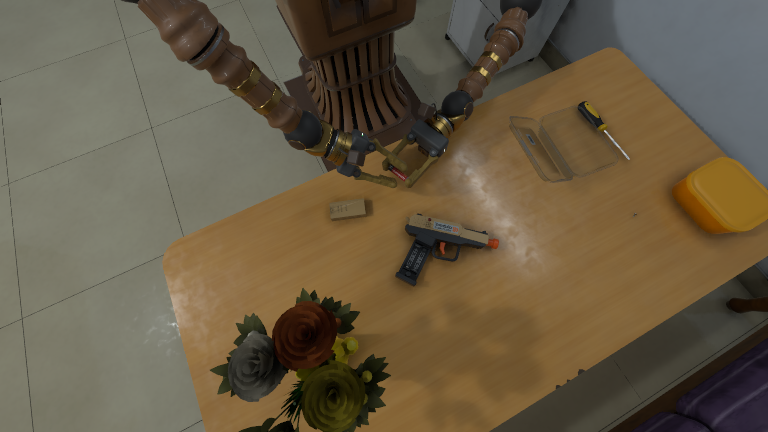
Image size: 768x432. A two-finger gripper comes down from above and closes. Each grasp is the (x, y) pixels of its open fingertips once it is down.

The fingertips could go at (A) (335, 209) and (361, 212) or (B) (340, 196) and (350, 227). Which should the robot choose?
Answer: B

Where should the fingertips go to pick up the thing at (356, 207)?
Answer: [[347, 198], [349, 223]]

